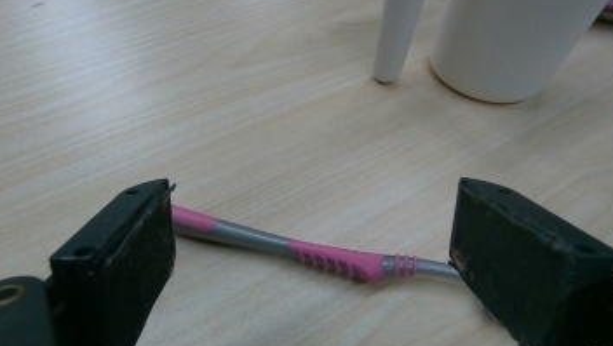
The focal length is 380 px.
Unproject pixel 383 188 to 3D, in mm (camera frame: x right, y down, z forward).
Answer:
(37, 7, 183)

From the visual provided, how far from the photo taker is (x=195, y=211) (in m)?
0.167

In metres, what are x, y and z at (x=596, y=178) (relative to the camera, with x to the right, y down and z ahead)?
(0.146, 0.003, 0.198)

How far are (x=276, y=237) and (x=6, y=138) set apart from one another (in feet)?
0.502

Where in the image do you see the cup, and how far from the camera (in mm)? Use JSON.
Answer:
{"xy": [523, 23], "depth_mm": 191}

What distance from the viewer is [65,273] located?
0.061m

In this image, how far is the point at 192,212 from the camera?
160 millimetres

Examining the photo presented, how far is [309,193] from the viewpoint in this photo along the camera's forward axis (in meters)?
0.178

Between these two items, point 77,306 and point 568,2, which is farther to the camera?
point 568,2

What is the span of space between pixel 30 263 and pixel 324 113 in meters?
0.157

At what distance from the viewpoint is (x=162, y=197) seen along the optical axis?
0.293 feet

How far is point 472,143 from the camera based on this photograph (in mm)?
208

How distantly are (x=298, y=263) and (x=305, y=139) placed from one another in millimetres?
71

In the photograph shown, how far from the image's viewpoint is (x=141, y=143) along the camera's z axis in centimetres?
19.1

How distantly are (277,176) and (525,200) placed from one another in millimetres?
115

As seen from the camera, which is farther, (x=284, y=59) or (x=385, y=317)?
(x=284, y=59)

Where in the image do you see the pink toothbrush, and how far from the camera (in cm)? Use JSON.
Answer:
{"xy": [333, 258], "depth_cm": 15.0}

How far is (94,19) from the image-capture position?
0.868 ft

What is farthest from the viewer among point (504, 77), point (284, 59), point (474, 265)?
point (284, 59)
